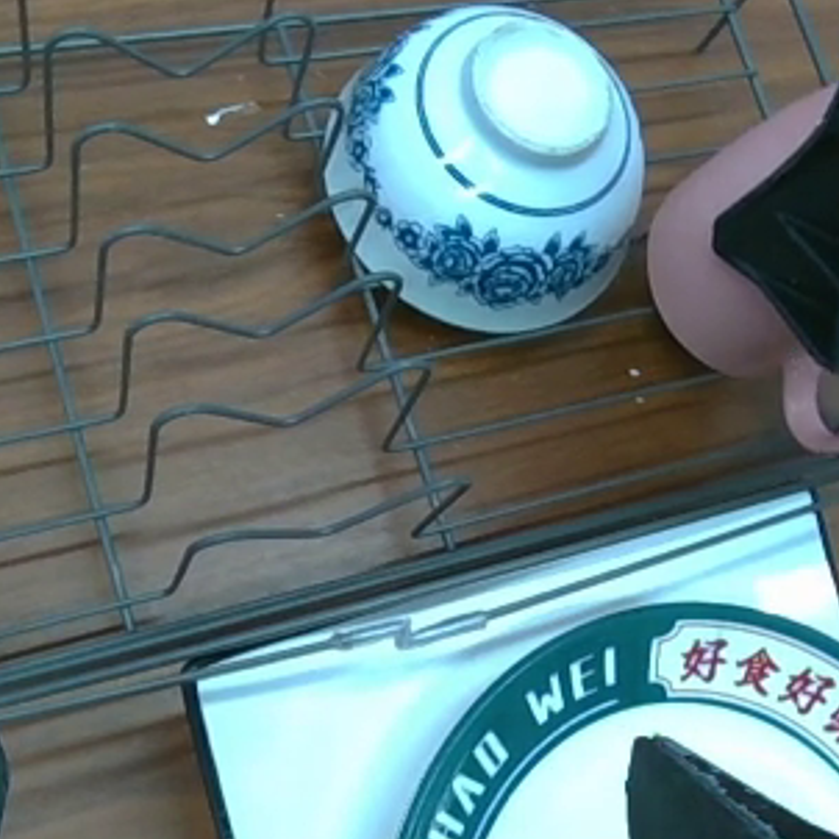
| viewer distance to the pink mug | 38.3 centimeters. |
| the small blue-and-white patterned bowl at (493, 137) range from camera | 34.1 centimeters. |
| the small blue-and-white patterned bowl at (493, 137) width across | 10.5 centimeters. |
